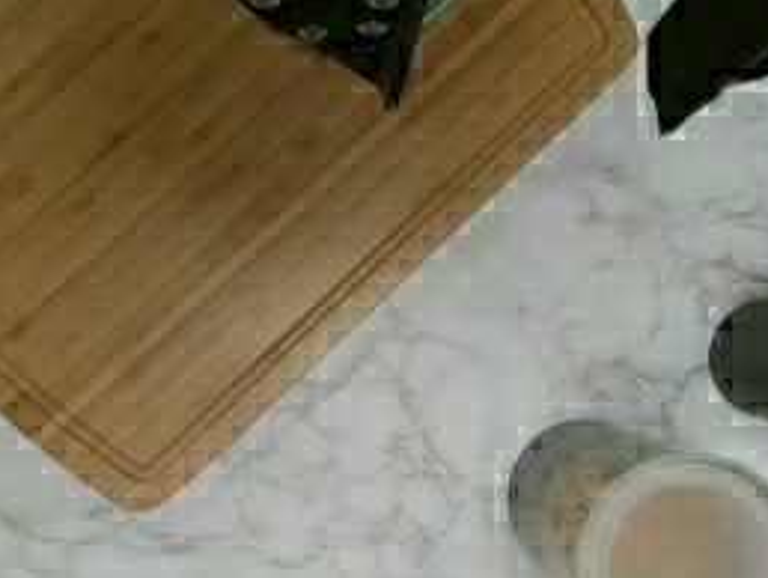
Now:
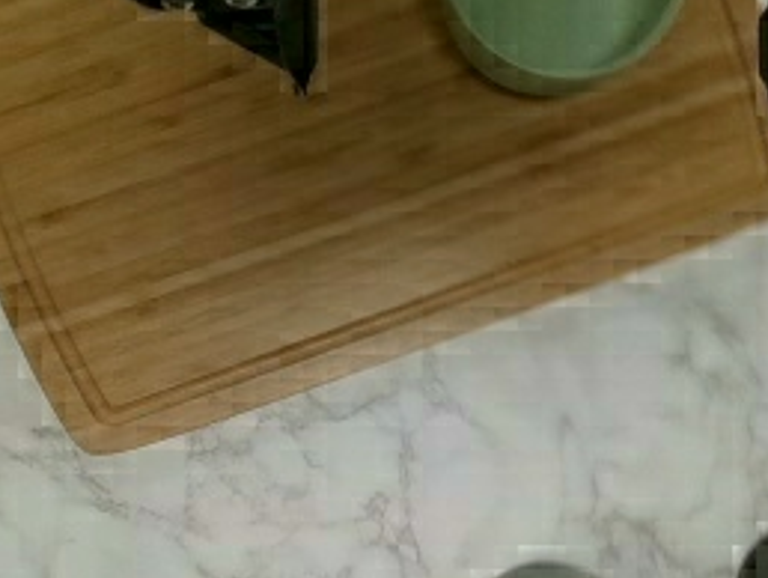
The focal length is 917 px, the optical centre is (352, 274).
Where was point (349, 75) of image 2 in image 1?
[221, 99]
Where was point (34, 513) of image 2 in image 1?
out of view
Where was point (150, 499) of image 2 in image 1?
[210, 524]
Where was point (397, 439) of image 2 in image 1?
[392, 384]
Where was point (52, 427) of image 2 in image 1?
[99, 505]
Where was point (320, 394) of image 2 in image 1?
[312, 377]
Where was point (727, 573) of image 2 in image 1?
[700, 368]
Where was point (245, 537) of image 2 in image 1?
[303, 520]
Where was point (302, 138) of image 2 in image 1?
[204, 169]
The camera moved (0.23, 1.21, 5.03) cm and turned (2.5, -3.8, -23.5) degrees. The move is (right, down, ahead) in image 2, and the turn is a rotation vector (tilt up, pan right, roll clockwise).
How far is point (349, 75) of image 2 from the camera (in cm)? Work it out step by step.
Match in image 1: (221, 99)
Lens distortion: small
With the camera's turn undone = (221, 99) rotated by (-2.5, 3.8, 23.5) degrees = (353, 115)
Disparity in y = 115 - 75 = 40 px
Pixels from centre = 115 - 274 = -159 px
Depth = (focal length * move down - pixels from centre * move ahead) / disparity = (917 * 1.21 - (-159) * 5.03) / 40 = (1109.57 - (-799.77)) / 40 = 1909.34 / 40 = 47.7 cm
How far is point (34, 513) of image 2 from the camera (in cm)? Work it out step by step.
Match in image 1: out of view, so can't triangulate
Depth ≈ 47.8 cm
